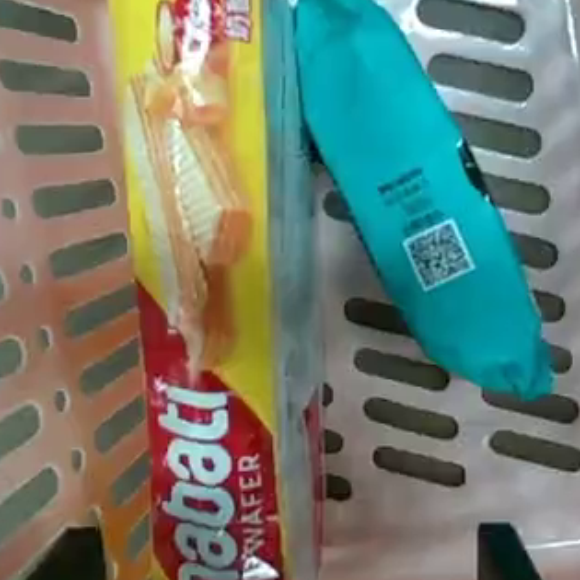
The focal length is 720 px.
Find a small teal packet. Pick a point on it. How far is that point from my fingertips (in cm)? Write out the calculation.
Where the fingertips would meet: pixel (296, 536), depth: about 15.6 cm
Small teal packet: pixel (396, 155), depth: about 18.5 cm
Ahead = object depth - fingertip depth = 18.5 - 15.6 = 2.9 cm
Right of the fingertips: about 2.4 cm
Down from the fingertips: about -8.9 cm
Total distance = sqrt(ahead^2 + right^2 + down^2) = sqrt(2.9^2 + 2.4^2 + (-8.9)^2) = 9.7 cm
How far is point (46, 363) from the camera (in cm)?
18.0
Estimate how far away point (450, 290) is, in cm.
19.0
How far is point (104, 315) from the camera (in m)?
0.210
